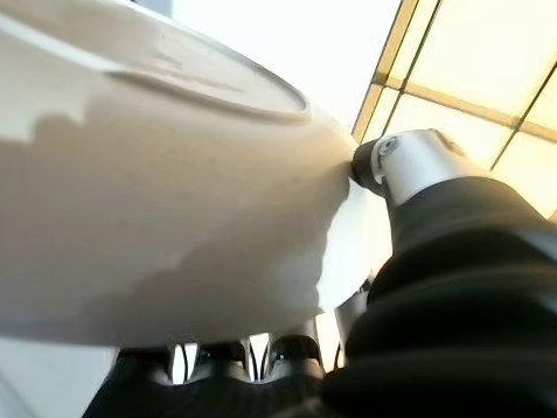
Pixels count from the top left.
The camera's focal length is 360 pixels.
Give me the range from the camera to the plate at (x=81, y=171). Looks like 7 centimeters.
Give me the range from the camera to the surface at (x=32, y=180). Looks like 7 centimeters.
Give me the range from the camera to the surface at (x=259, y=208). Looks like 9 centimeters.
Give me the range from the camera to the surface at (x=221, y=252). Looks like 8 centimeters.
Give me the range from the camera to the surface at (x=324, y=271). Looks like 10 centimeters.
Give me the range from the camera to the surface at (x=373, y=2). Looks like 53 centimeters.
